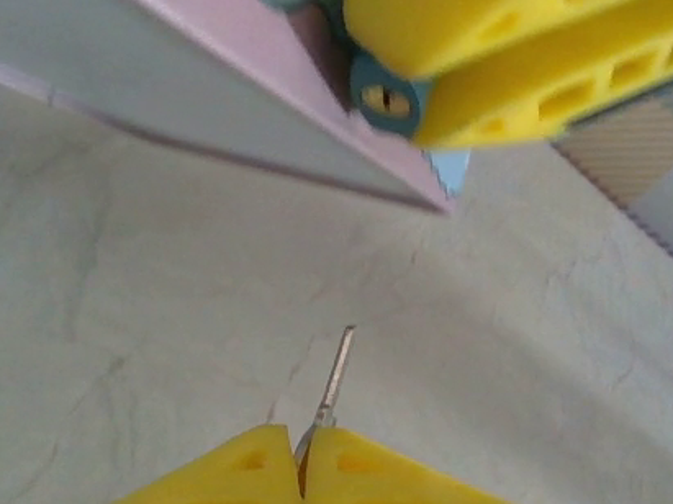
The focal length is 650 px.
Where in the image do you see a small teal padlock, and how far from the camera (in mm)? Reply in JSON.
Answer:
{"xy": [388, 102], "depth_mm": 99}

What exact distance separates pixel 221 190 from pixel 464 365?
0.136 metres

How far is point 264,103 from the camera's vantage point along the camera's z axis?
0.092m

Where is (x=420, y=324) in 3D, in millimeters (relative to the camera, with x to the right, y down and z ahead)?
(38, 33, 302)

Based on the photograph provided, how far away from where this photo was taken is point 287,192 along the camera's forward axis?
30.9 cm

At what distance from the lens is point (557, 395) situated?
32.7 centimetres

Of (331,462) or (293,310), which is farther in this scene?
(293,310)

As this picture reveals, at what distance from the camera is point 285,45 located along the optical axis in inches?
3.38

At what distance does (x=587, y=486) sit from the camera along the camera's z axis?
29.3 centimetres

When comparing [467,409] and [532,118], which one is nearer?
[532,118]

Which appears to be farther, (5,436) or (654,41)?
(5,436)

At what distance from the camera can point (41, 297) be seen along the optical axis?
0.199 m

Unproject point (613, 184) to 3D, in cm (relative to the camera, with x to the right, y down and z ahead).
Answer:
(26.9, -6.7, 63.8)

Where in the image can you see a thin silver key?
(336, 380)

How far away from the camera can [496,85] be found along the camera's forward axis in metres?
0.100

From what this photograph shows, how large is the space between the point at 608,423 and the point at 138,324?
24.8 cm

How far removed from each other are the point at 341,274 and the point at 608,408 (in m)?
0.166

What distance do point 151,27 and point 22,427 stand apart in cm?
14.0

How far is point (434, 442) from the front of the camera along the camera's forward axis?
0.257m
